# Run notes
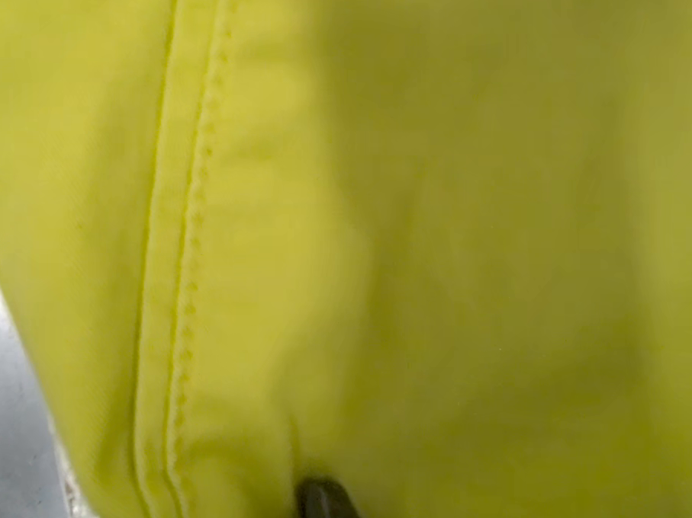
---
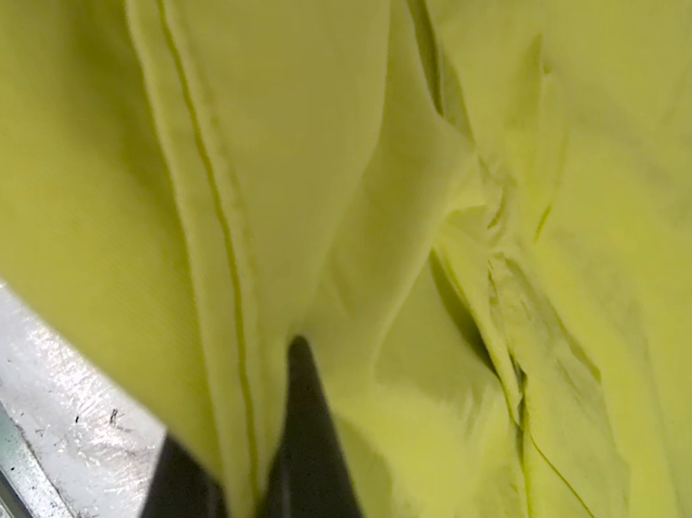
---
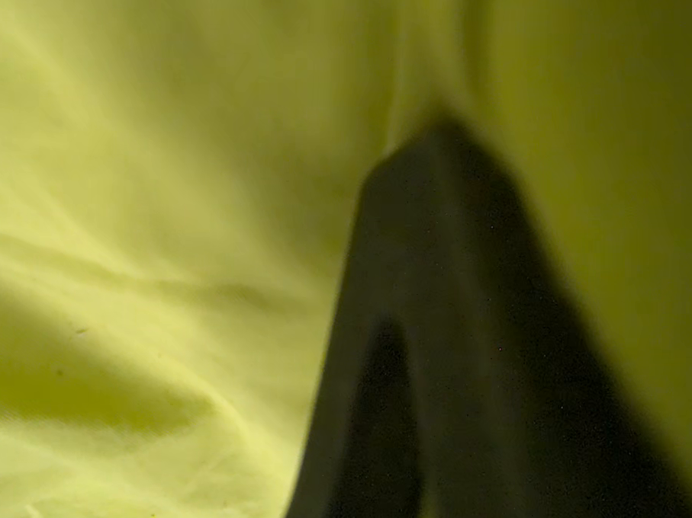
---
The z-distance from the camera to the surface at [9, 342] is 10 cm.
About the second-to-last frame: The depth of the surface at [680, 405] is 31 cm.
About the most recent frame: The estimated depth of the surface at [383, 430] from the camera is 7 cm.
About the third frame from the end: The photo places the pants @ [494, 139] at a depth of 9 cm.
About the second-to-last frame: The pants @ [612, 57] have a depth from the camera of 22 cm.
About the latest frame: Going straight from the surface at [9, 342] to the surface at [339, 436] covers 7 cm.
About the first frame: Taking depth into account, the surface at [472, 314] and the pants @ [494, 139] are 3 cm apart.
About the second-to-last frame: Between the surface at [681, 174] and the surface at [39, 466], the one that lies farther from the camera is the surface at [681, 174].
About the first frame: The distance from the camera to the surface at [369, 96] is 8 cm.
